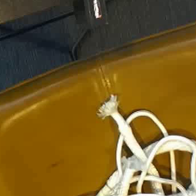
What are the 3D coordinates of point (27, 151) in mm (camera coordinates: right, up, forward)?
(-102, -77, 590)

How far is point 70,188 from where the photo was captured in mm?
622

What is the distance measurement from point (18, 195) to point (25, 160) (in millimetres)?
59

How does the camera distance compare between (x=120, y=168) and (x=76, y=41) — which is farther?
(x=76, y=41)

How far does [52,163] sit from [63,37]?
741mm

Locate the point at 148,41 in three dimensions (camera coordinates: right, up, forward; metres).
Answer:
(0.067, 0.078, 0.594)

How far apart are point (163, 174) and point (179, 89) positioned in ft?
0.439

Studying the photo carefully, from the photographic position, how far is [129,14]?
51.00 inches

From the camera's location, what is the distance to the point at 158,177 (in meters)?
0.619

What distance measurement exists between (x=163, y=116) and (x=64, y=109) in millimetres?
139

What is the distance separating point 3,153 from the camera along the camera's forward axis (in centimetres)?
58.2

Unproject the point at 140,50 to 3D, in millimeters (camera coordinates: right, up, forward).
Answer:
(56, 65, 584)

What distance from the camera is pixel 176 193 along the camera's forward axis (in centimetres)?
64.2

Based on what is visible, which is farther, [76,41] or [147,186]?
[76,41]

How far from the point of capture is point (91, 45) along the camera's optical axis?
130.1 centimetres

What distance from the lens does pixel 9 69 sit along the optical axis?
4.218 feet

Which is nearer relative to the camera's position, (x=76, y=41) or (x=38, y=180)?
(x=38, y=180)

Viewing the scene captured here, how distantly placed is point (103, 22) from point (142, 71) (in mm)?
171

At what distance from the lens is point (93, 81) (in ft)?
1.896

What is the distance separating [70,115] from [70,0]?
0.177 meters

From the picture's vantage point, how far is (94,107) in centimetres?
58.8
